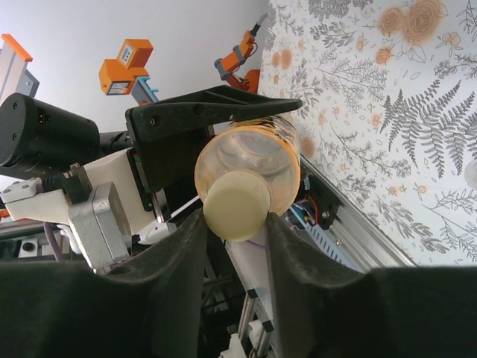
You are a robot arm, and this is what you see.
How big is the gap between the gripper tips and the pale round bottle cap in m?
0.012

